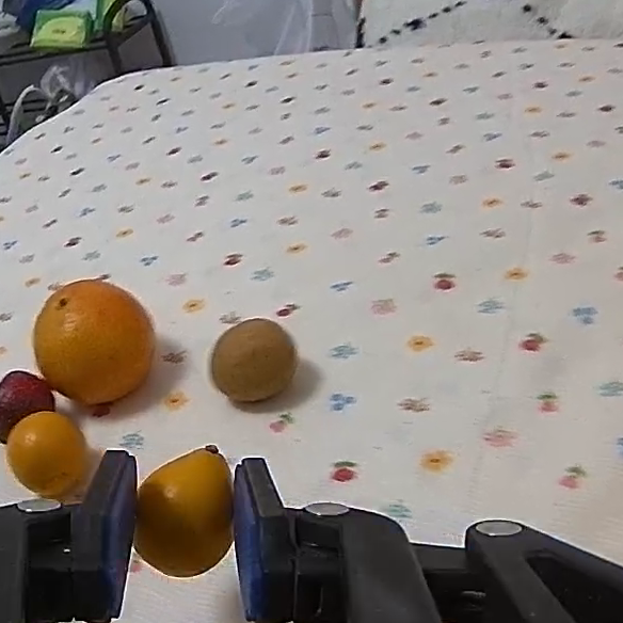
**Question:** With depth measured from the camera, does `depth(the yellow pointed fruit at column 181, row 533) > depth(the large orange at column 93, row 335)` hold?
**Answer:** no

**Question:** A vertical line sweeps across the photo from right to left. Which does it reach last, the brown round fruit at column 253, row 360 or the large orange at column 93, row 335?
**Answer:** the large orange

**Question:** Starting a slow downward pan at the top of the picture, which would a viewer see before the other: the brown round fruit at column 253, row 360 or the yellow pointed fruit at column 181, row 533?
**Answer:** the brown round fruit

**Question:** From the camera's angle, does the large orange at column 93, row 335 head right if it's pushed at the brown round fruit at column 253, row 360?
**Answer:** yes

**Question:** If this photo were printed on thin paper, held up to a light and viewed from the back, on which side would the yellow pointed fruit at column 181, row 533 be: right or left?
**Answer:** right

